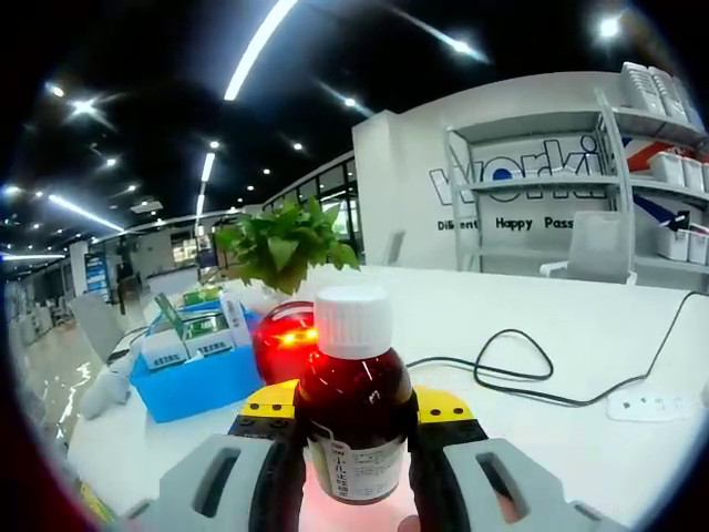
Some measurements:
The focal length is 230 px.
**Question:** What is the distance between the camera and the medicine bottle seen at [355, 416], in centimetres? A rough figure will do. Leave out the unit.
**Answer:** 7

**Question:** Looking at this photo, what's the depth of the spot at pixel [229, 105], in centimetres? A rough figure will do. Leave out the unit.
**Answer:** 206

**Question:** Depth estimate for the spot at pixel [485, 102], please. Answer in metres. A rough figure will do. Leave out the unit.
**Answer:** 1.77

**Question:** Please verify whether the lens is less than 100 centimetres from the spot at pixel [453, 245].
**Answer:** No.

